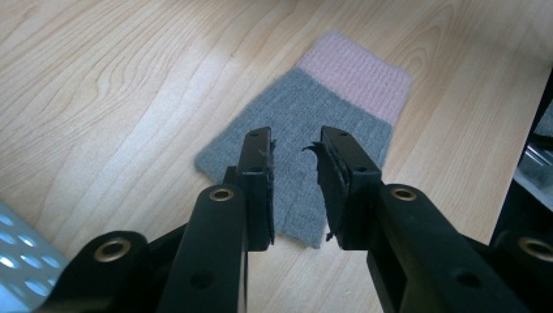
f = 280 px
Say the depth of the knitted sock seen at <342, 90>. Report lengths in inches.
Its depth is about 8.6 inches.
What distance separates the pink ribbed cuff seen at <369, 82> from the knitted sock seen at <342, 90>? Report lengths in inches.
I'd say 1.1 inches.
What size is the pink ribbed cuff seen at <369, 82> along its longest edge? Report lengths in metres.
It comes to about 0.086 metres.
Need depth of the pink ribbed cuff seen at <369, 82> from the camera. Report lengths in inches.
Roughly 9.1 inches from the viewpoint.
